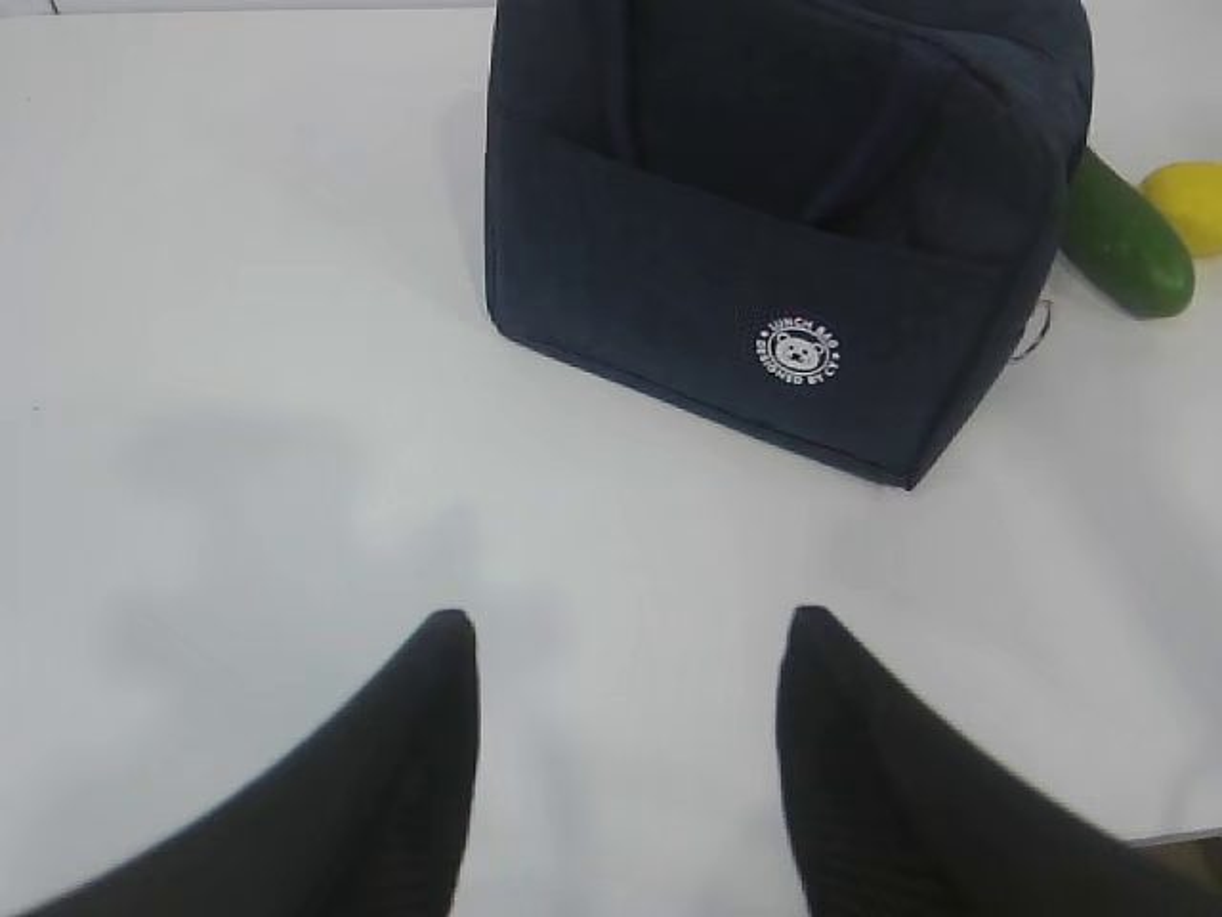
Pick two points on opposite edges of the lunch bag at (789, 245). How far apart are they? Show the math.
Physical size: about 23.2 cm
Edge pixels: (485, 245), (1060, 245)
Size in the image = 1060 - 485 = 575 px
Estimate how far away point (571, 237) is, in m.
0.39
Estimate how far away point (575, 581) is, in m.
0.38
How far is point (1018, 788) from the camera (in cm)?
8.0
